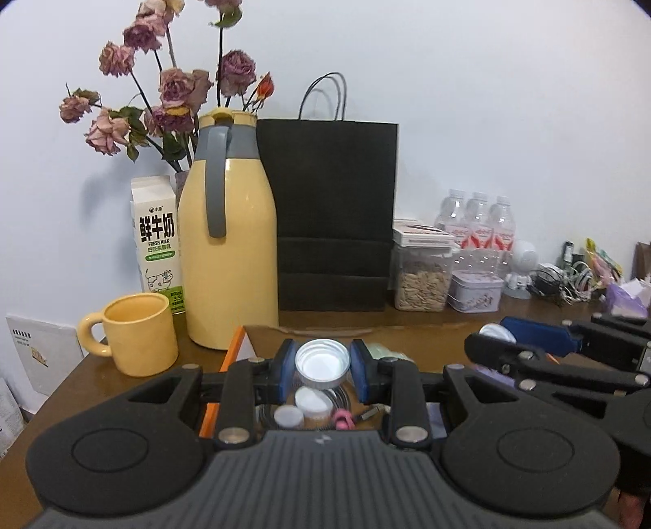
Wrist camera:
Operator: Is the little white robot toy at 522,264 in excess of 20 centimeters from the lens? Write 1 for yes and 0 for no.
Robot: 1
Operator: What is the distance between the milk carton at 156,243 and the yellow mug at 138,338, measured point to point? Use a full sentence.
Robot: The vector from the milk carton at 156,243 to the yellow mug at 138,338 has a length of 18.6 centimeters.
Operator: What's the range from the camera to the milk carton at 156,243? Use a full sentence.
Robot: The milk carton at 156,243 is at a depth of 42.9 centimeters.
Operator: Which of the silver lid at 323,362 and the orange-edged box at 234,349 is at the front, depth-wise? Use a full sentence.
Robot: When the silver lid at 323,362 and the orange-edged box at 234,349 are compared by distance to the camera, the closer is the silver lid.
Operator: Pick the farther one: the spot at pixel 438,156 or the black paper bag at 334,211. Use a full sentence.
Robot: Of the spot at pixel 438,156 and the black paper bag at 334,211, the camera is farther from the spot at pixel 438,156.
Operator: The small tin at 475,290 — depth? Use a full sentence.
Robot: From the viewpoint of this photo, the small tin at 475,290 is 52.4 centimeters away.
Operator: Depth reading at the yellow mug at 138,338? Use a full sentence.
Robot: The z-distance from the camera to the yellow mug at 138,338 is 29.9 centimeters.
